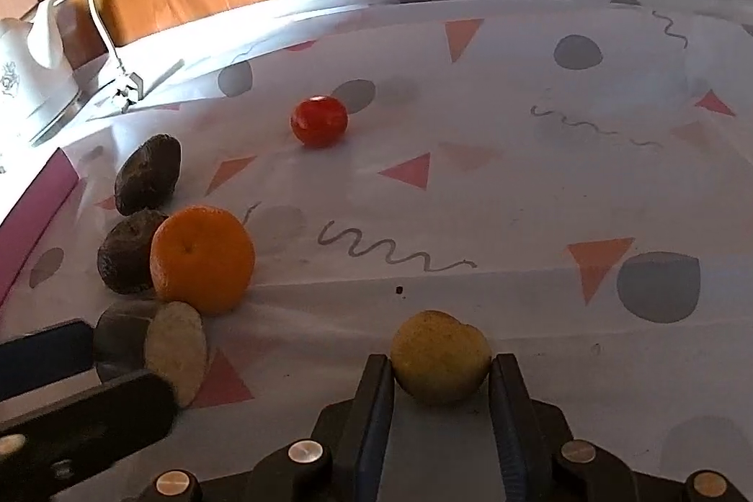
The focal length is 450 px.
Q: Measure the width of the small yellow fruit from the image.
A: Roughly 1.0 inches.
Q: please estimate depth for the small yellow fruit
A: It's roughly 4.4 inches from the lens.
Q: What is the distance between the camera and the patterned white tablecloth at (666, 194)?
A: About 6.6 inches from the camera.
